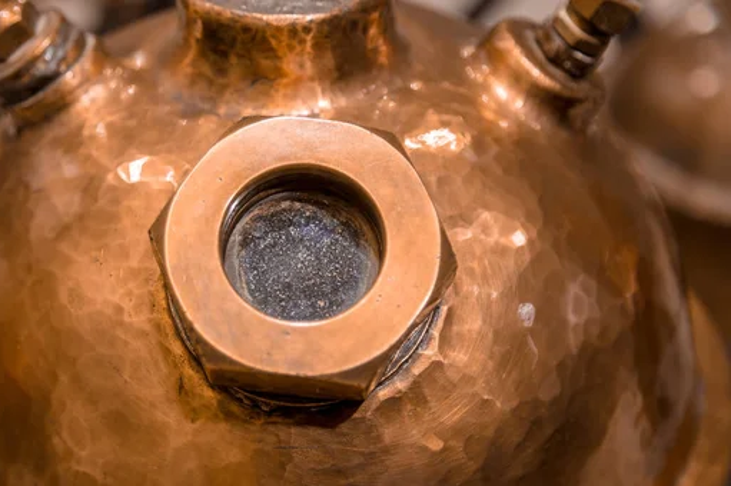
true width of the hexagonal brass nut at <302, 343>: 5.8 cm
